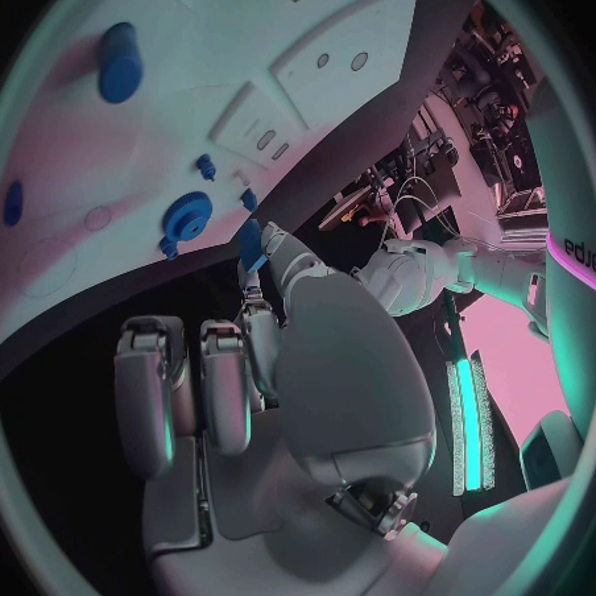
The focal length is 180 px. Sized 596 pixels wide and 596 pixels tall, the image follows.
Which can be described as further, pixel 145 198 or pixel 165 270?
pixel 165 270

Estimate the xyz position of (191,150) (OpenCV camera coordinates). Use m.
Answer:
(-0.087, -0.098, 0.112)

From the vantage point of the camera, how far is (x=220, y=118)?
0.105 m

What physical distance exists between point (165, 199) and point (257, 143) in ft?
0.332

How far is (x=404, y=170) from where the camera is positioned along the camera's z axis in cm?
60.4

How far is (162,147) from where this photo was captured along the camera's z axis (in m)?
0.088

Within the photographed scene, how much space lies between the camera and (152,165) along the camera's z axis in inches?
3.63

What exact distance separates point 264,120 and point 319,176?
0.258m

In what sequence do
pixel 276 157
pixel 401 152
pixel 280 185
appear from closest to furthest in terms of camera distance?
1. pixel 276 157
2. pixel 280 185
3. pixel 401 152

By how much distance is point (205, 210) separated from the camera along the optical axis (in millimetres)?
177

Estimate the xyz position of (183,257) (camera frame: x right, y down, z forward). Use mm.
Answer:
(-200, -58, 271)

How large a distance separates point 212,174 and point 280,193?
0.654ft

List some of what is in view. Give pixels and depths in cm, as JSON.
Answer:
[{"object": "gear", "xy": [186, 218], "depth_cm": 16.0}]

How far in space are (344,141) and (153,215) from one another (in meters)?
0.313

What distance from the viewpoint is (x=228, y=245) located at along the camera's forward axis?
38.0 centimetres

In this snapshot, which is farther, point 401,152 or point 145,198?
point 401,152

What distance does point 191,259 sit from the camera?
0.977 feet

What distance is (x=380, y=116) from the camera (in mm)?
247
